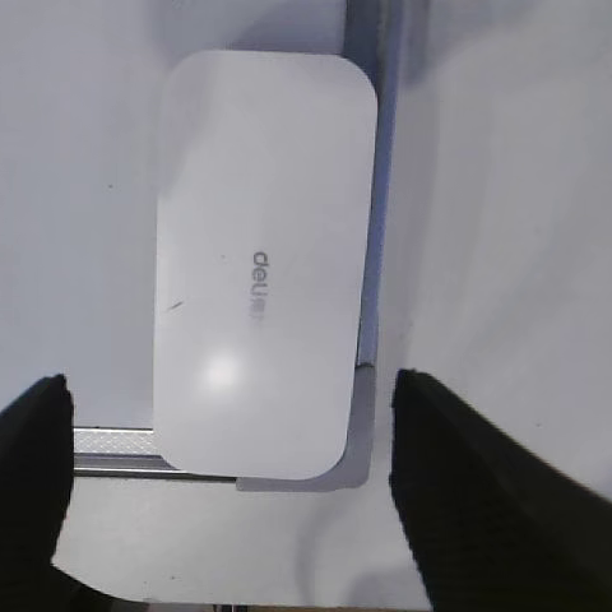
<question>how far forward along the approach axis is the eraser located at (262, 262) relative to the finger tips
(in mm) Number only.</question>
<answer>66</answer>
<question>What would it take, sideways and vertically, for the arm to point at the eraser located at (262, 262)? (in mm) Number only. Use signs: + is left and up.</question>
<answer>(-10, +4)</answer>
